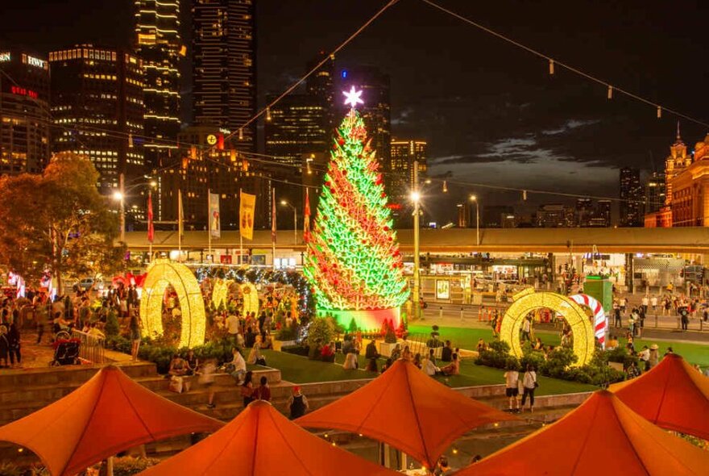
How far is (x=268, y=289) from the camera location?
123 feet

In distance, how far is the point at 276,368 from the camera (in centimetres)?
1919

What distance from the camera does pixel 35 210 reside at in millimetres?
24531

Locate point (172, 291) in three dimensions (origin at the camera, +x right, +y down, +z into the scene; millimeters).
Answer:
(-8963, 2643, 31781)

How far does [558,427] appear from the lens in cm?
723

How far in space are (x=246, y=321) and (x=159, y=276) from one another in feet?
24.6

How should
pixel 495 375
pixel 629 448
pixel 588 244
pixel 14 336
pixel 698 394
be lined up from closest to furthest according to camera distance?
pixel 629 448 < pixel 698 394 < pixel 14 336 < pixel 495 375 < pixel 588 244

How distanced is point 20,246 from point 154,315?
30.3 feet

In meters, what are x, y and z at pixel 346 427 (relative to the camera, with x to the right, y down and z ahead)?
(-0.11, 2.73, 9.31)

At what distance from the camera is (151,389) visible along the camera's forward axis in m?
15.1

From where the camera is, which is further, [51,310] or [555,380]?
[51,310]

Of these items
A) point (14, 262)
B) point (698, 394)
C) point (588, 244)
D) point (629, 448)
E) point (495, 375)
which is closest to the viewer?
point (629, 448)

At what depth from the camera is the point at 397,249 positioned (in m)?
26.6

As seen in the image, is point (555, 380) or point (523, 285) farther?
point (523, 285)

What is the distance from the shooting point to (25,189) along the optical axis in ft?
80.2

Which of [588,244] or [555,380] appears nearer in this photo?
[555,380]

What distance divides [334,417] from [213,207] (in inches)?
1150

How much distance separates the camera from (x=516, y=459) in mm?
6902

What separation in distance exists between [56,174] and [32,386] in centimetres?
1292

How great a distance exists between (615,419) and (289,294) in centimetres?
2703

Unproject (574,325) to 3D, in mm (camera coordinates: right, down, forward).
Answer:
(6906, 2740, 20188)

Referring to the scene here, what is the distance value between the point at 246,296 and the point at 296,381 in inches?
461

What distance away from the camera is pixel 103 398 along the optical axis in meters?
8.87
